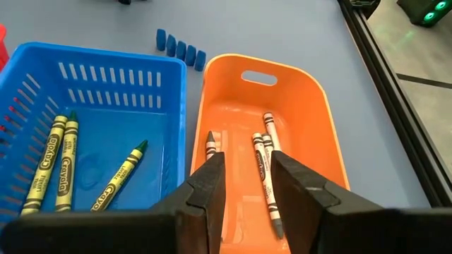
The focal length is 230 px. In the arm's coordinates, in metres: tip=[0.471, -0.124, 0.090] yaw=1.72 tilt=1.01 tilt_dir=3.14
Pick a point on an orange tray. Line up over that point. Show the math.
Orange tray: pixel (318, 121)
Spot straight below the gripper: (213, 215)
Offset right in the image ≈ 0.077 m
Offset up in the image ≈ 0.068 m
Image right, in the arm's axes = (cos(yaw), sin(yaw)) = (cos(1.72), sin(1.72)) = (-0.149, 0.989)
Image up, in the arm's axes = (-sin(yaw), cos(yaw)) = (-0.989, -0.149)
Move = offset right · image right + offset up · image up = 0.077 · (-0.149, 0.989) + 0.068 · (-0.989, -0.149) = (-0.079, 0.066) m
Target = tip + move = (0.471, -0.124) + (-0.079, 0.066) = (0.392, -0.058) m
Distance to move = √((-0.079)² + 0.066²) = 0.103 m
Already lined up (within 0.02 m)? 0.103 ≥ 0.02, so no
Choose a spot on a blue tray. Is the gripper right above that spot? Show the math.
Blue tray: pixel (113, 60)
Spot straight below the gripper: (213, 215)
Offset right in the image ≈ -0.090 m
Offset up in the image ≈ 0.091 m
Image right, in the arm's axes = (cos(yaw), sin(yaw)) = (cos(1.72), sin(1.72)) = (-0.149, 0.989)
Image up, in the arm's axes = (-sin(yaw), cos(yaw)) = (-0.989, -0.149)
Move = offset right · image right + offset up · image up = -0.090 · (-0.149, 0.989) + 0.091 · (-0.989, -0.149) = (-0.077, -0.103) m
Target = tip + move = (0.471, -0.124) + (-0.077, -0.103) = (0.394, -0.227) m
Distance to move = √((-0.077)² + (-0.103)²) = 0.129 m
Lined up (within 0.02 m)? 0.129 ≥ 0.02, so no
